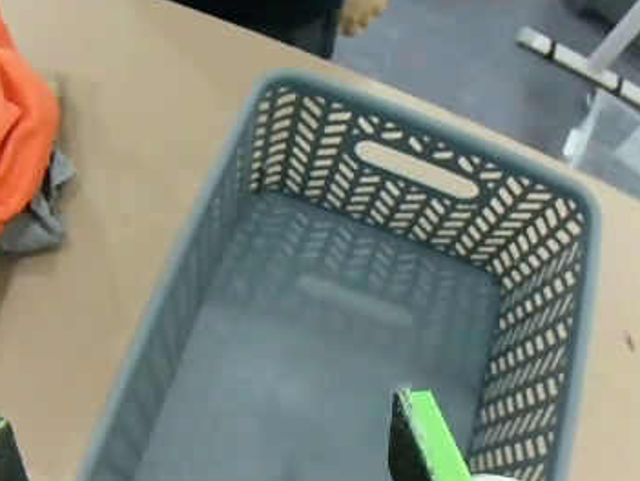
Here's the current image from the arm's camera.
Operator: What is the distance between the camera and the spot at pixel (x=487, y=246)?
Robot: 459 mm
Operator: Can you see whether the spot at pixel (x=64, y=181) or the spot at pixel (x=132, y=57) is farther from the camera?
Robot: The spot at pixel (x=132, y=57)
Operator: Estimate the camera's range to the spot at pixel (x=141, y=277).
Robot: 437 mm
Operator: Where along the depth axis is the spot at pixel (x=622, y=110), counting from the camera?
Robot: 1579 mm
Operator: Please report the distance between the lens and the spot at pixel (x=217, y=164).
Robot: 341 mm
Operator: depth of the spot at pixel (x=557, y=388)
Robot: 338 mm
